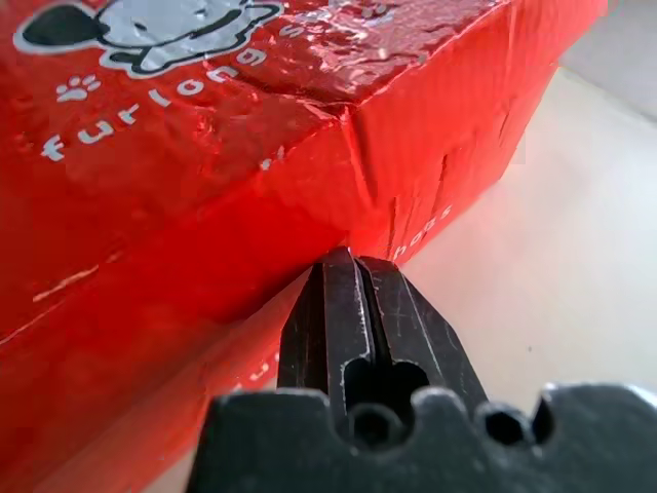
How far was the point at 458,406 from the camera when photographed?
2.46 inches

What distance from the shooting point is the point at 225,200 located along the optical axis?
7.4 centimetres

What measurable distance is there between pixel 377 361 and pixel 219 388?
56mm

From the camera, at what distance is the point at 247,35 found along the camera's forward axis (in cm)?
10.6

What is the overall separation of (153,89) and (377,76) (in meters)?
0.052

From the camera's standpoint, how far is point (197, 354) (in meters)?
0.090

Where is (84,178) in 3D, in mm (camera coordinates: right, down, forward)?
(-48, -14, 81)

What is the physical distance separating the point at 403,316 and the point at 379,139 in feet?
0.134

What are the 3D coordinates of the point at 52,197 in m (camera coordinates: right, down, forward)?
(-0.053, -0.010, 0.079)

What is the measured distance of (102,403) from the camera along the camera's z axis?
0.082 m

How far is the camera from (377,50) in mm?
93

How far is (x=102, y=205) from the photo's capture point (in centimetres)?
7.7

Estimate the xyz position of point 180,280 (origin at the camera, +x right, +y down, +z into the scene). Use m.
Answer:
(-0.027, 0.007, 0.076)

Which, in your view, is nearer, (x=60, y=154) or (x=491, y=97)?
(x=60, y=154)

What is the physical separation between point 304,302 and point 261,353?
1.42 inches

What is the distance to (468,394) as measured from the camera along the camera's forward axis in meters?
0.065

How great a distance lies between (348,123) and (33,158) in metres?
0.068

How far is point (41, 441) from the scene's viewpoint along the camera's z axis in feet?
0.265

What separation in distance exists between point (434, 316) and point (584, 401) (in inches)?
1.05

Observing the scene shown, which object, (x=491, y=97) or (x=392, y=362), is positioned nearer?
(x=392, y=362)
